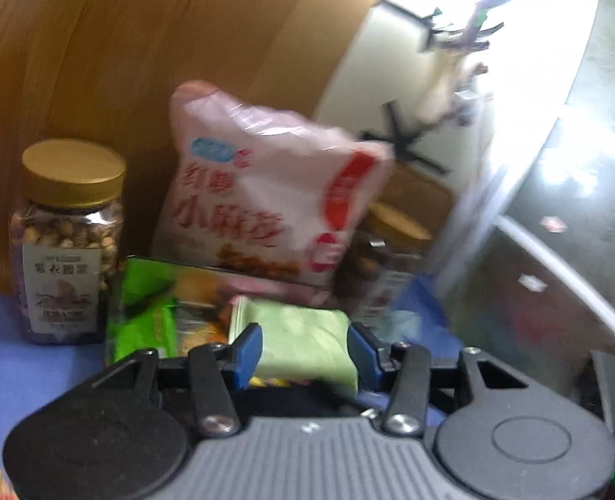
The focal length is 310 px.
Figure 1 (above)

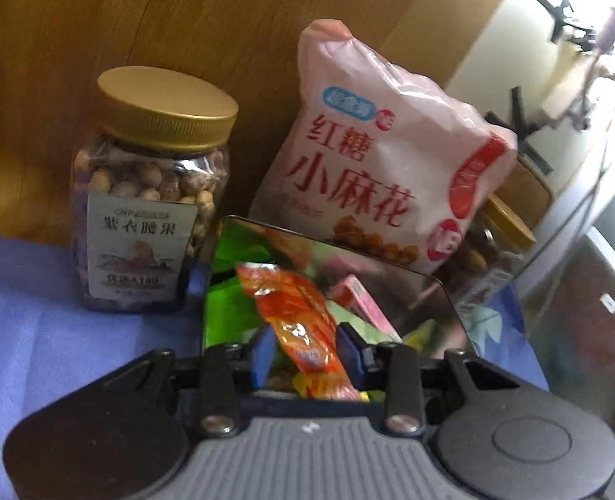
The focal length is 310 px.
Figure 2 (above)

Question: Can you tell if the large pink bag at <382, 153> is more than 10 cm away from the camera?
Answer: Yes.

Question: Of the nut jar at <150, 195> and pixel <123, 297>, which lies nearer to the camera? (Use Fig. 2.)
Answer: nut jar at <150, 195>

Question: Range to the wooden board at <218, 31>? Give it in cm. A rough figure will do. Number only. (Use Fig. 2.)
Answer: 17

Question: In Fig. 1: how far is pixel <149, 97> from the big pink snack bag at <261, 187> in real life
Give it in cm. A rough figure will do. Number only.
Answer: 13

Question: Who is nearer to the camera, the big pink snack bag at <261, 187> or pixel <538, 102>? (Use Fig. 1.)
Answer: big pink snack bag at <261, 187>

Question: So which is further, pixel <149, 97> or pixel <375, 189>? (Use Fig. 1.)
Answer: pixel <375, 189>

